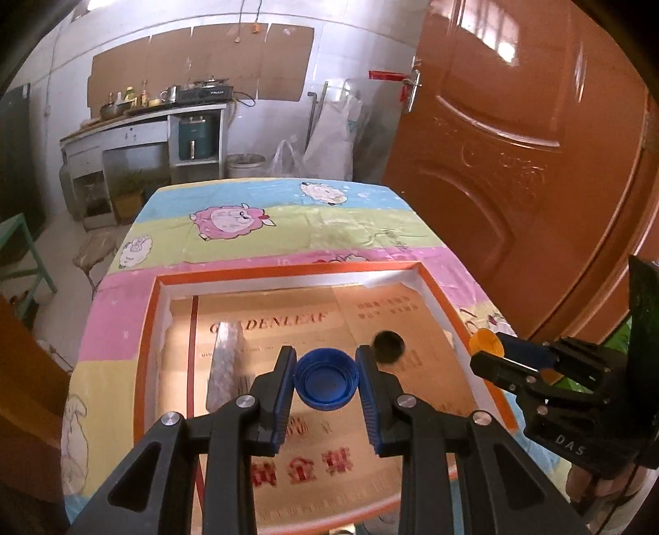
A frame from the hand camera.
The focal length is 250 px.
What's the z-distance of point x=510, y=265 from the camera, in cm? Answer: The depth is 50.5 centimeters.
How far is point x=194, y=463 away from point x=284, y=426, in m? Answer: My estimate is 0.036 meters.
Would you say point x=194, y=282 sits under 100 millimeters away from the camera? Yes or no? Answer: No.
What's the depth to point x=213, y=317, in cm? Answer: 22.6 centimeters or so.
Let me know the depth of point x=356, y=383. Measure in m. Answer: Point x=356, y=383 sits about 0.109 meters away.
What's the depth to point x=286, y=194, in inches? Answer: Roughly 17.5 inches from the viewpoint.
